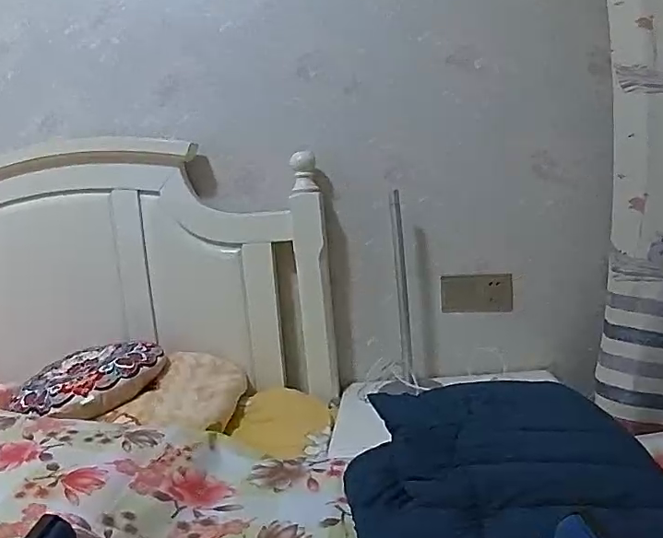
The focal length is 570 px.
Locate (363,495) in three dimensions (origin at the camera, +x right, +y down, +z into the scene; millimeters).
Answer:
(26, 176, 420)

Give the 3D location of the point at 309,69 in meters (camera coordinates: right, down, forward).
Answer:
(-0.049, -0.476, 1.298)

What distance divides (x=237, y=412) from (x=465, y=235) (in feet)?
2.158

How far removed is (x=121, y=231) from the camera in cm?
134.7

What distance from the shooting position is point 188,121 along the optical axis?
1.342 metres

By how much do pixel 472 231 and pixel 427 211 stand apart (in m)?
0.116

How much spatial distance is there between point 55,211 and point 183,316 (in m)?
0.447

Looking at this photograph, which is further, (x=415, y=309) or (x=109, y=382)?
(x=415, y=309)

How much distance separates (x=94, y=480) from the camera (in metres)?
0.530

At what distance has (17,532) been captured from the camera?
42.1cm

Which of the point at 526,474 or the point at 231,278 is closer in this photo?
the point at 526,474

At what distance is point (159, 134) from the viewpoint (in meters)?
1.354

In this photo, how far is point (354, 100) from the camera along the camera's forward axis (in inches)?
51.04

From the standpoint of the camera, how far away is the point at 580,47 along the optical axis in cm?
121.7

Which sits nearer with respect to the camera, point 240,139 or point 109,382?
point 109,382

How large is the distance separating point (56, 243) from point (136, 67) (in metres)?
0.499

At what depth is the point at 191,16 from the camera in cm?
130.6
